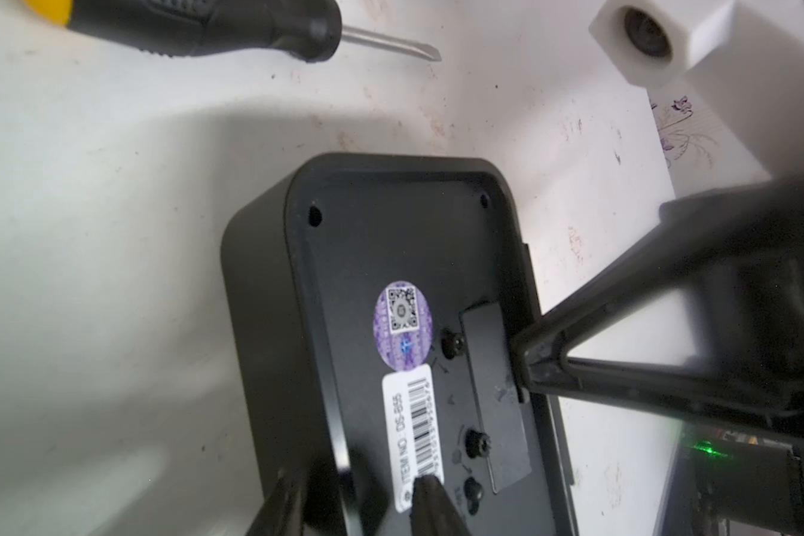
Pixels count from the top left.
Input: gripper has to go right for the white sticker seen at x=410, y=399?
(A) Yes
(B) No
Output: A
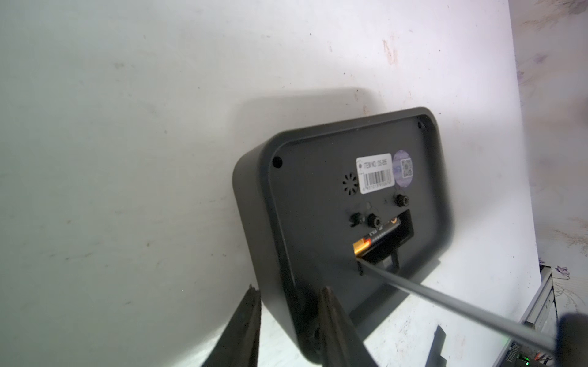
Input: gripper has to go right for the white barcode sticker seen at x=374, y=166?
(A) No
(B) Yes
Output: B
